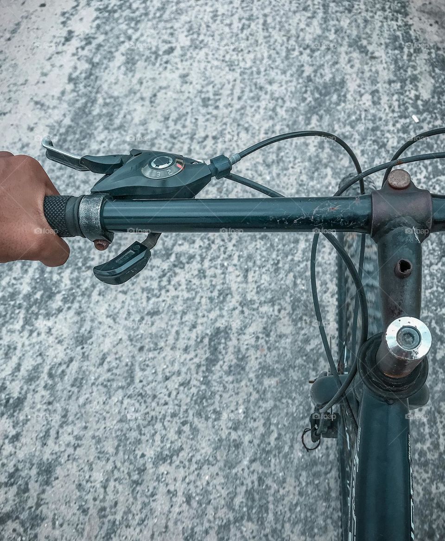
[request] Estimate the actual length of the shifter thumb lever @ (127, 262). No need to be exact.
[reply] 50 mm
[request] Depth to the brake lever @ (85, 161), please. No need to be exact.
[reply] 472 mm
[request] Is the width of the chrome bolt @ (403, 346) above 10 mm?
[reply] Yes
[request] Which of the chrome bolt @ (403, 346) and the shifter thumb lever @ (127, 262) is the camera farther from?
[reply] The shifter thumb lever
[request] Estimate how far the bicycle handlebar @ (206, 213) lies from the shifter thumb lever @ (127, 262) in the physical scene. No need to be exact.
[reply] 62 mm
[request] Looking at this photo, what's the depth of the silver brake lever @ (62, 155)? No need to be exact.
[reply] 473 mm
